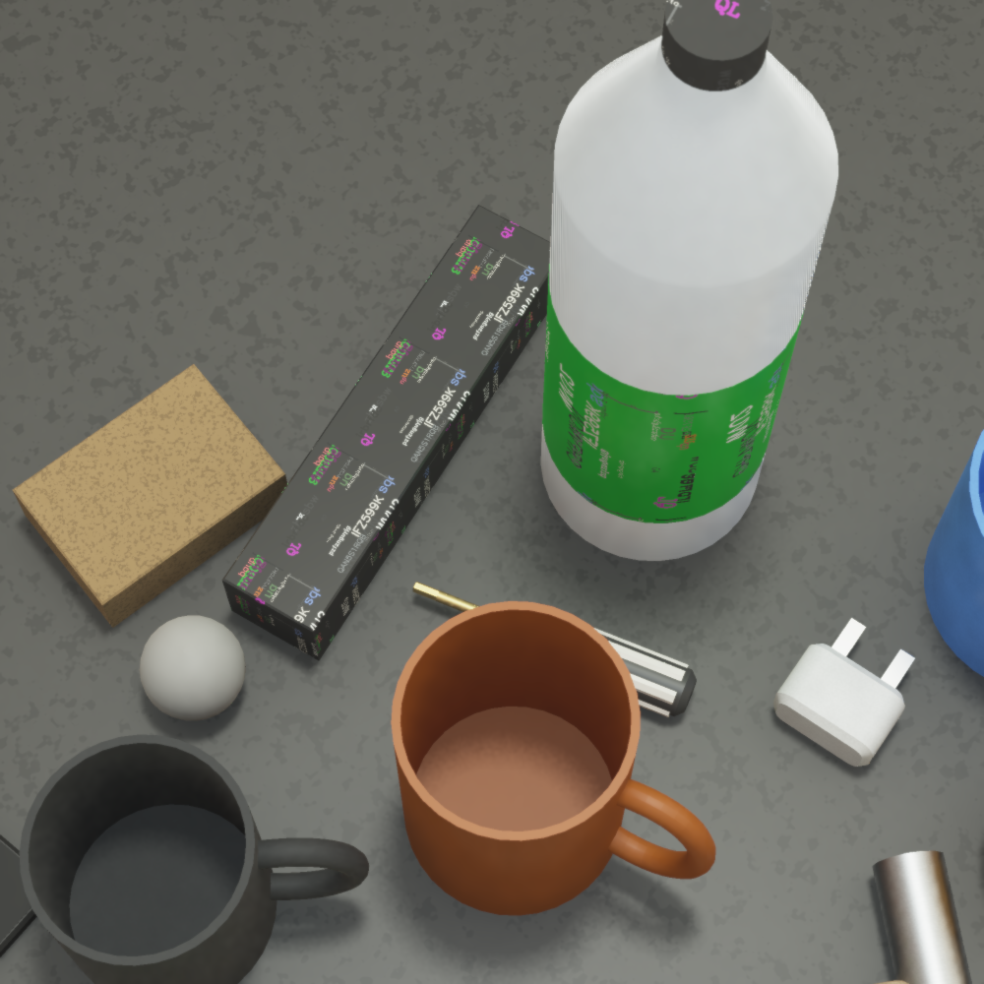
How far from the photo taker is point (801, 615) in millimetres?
904

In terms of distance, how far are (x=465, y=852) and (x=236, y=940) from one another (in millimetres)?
88

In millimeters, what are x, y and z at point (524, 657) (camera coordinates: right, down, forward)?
(12, 60, 831)

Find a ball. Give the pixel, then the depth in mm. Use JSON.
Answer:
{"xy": [192, 668], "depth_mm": 855}

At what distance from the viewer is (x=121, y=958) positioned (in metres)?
0.767

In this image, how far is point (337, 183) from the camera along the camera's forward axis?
97.9 centimetres

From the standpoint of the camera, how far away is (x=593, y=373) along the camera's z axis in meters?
0.779

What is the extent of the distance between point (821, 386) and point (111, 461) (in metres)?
0.287

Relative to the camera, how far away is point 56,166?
98.2cm

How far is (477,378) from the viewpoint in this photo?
90.4cm

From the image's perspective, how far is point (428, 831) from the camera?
2.604 feet

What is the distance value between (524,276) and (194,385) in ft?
0.453

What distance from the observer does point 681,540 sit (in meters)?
0.895

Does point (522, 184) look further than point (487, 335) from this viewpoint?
Yes

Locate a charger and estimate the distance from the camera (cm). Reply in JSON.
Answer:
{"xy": [842, 699], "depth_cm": 86.5}

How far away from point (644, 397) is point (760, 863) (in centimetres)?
20.0

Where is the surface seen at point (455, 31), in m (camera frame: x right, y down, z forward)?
(-0.016, -0.201, 1.008)

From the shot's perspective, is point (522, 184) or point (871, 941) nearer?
point (871, 941)

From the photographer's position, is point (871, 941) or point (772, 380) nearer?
point (772, 380)
